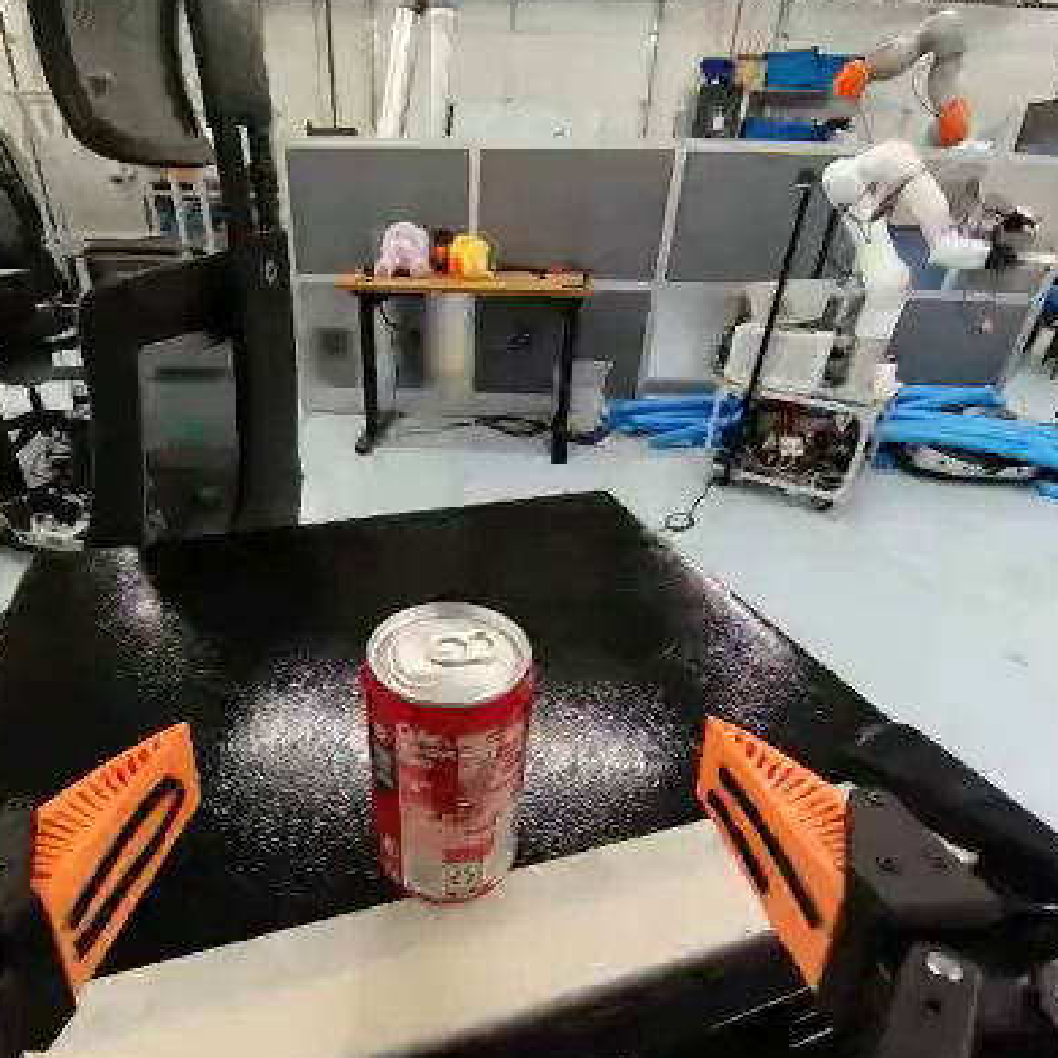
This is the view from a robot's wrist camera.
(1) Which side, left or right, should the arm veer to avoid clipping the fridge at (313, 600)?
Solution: right
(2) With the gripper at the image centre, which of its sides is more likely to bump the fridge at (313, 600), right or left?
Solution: left
